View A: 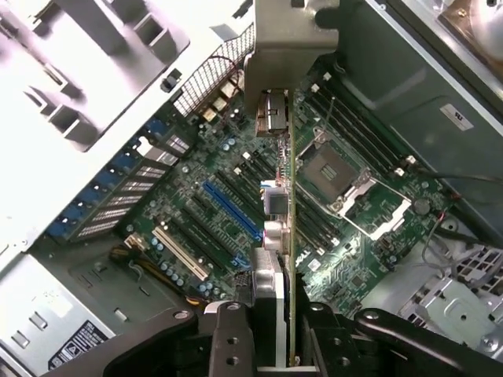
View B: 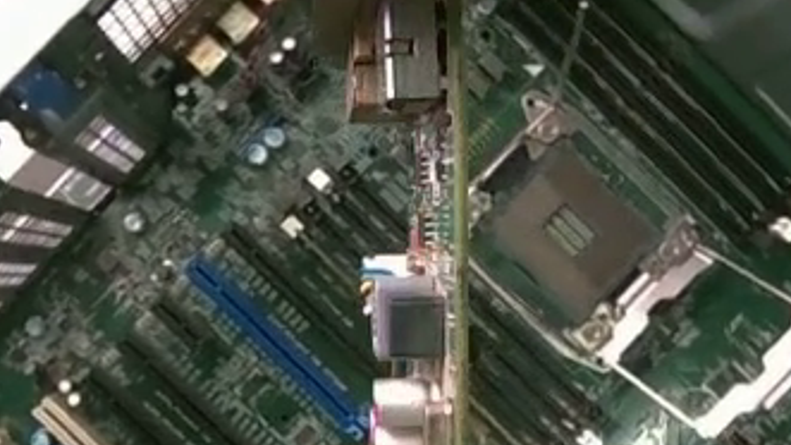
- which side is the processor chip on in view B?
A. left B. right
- B
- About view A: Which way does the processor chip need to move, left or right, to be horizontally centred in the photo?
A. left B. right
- A
